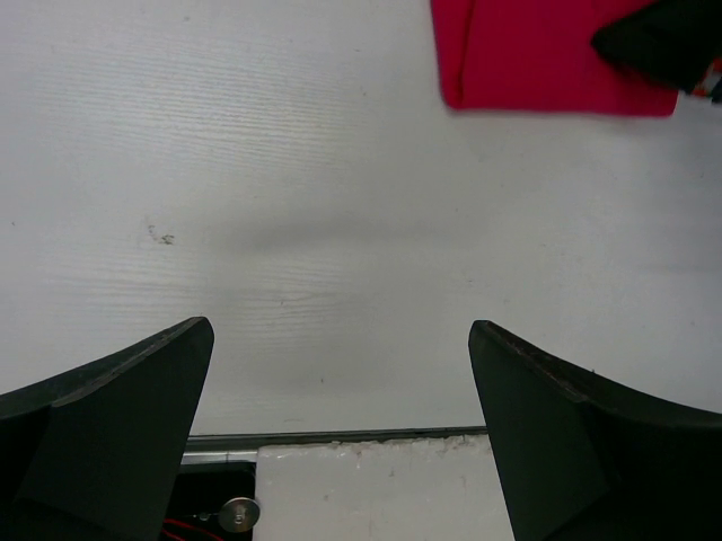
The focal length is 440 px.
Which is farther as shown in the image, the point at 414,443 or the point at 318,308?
the point at 414,443

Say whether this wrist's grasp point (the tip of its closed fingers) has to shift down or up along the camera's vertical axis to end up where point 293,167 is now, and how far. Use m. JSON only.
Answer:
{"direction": "up", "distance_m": 0.088}

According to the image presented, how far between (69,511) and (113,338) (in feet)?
0.75

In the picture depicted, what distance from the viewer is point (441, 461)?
1.171ft

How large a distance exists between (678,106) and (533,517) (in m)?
0.37

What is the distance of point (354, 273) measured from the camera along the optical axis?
0.31 m

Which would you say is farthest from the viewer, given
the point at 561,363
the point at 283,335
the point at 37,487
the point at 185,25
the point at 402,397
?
the point at 402,397

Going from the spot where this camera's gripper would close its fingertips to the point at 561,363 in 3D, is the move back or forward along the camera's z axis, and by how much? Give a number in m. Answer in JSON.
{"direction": "back", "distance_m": 0.047}

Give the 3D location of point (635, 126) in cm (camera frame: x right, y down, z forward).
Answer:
(21.5, -11.6, 33.5)

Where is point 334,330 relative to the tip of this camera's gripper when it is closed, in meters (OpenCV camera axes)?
(-0.010, 0.021, 0.164)

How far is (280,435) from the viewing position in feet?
1.06

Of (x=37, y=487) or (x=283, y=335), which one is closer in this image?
(x=37, y=487)

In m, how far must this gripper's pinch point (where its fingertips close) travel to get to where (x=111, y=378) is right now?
0.07

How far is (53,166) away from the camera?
0.25m

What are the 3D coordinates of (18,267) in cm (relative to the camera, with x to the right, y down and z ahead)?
(-20.2, -0.6, 26.0)

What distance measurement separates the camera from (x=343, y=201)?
0.30 meters

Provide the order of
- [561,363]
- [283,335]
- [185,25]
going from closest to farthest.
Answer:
[561,363], [185,25], [283,335]

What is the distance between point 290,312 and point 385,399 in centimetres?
10.1

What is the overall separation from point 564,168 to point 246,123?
23.2 cm

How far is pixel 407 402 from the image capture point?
0.34 metres

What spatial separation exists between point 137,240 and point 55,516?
225mm

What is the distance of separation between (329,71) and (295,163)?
6.2 centimetres

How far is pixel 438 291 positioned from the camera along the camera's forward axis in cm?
32.6

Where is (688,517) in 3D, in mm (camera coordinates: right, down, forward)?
(44, 32, 59)

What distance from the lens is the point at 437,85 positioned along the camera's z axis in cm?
29.4

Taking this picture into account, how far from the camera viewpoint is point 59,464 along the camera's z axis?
7.3 centimetres

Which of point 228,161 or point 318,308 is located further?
point 318,308
